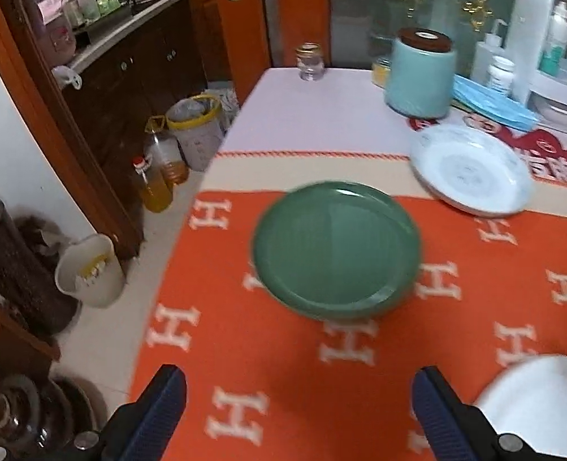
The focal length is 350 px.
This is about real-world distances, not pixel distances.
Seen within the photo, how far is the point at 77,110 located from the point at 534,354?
1323 millimetres

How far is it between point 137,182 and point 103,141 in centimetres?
29.0

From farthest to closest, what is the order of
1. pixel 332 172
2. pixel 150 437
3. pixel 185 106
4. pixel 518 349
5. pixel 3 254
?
pixel 185 106
pixel 3 254
pixel 332 172
pixel 518 349
pixel 150 437

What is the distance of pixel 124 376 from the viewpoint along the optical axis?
105.9 cm

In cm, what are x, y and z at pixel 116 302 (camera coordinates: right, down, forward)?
(-66.7, 26.7, 125.1)

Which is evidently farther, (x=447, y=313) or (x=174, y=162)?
(x=174, y=162)

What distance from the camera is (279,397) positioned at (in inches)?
10.71

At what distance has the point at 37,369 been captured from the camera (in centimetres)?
97.6

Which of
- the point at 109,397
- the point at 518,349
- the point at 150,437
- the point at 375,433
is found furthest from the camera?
the point at 109,397

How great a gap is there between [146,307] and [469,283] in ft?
3.874

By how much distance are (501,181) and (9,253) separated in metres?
1.273

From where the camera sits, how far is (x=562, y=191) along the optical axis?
40.5 centimetres

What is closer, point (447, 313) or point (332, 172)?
point (447, 313)

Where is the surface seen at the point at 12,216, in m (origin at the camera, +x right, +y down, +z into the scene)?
(-1.141, -0.107, 1.144)

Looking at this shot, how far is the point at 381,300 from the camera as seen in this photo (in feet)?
1.022

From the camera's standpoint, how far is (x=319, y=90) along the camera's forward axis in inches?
23.74

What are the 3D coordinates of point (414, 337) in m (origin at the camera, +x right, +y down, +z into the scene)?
(0.122, 0.097, 0.295)

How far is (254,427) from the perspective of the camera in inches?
10.10

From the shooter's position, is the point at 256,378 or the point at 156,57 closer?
the point at 256,378

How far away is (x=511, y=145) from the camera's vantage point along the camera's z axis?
47.9 centimetres

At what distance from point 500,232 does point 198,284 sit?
35.5 cm

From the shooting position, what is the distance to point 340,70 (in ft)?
2.167

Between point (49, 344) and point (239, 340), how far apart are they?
1276mm
